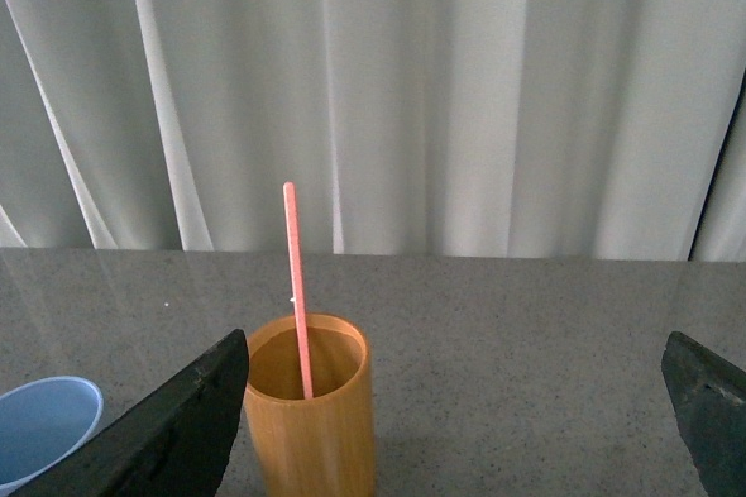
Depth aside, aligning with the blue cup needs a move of twenty-five centimetres left and twenty centimetres down.
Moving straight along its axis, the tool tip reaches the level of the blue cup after fifteen centimetres.
